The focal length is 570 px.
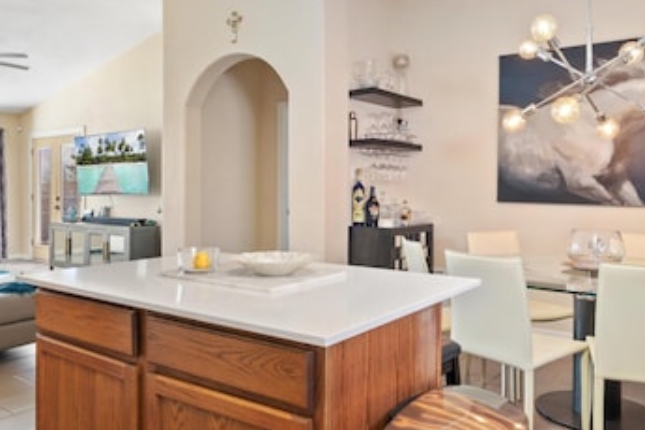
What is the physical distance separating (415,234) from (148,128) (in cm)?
396

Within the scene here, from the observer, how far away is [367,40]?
4.42 metres

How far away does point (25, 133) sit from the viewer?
9.09 meters

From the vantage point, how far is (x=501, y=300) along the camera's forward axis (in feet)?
8.89

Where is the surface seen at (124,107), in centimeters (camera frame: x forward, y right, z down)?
(715, -255, -139)

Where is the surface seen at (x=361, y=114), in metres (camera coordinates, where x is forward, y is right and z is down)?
(4.48, 0.30, -0.79)

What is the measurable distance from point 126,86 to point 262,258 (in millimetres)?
5895

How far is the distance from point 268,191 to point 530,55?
9.93ft

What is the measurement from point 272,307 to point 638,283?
1.67 m

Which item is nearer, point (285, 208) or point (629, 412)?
point (629, 412)

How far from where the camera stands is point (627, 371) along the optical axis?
2520 millimetres

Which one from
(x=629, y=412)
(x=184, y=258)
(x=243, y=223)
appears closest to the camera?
(x=184, y=258)

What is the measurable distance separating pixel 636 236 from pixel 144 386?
3251mm

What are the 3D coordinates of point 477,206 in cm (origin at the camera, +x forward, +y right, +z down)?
(469, 125, -8)

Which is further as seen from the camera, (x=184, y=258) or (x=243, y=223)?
(x=243, y=223)

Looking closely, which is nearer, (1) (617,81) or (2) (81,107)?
(1) (617,81)

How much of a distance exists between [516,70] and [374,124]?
117cm

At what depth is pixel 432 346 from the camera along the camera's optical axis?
5.99ft

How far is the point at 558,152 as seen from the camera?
4390 millimetres

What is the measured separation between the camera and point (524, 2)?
444cm

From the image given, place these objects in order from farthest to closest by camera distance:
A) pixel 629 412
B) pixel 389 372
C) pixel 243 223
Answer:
pixel 243 223, pixel 629 412, pixel 389 372

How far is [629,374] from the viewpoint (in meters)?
2.52

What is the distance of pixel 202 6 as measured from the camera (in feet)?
13.8
